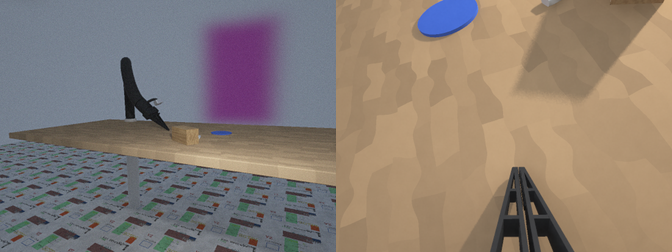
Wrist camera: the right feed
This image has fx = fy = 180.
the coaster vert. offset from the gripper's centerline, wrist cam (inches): up by 4.9
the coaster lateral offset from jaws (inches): left by 3.5
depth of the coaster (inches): 10.2
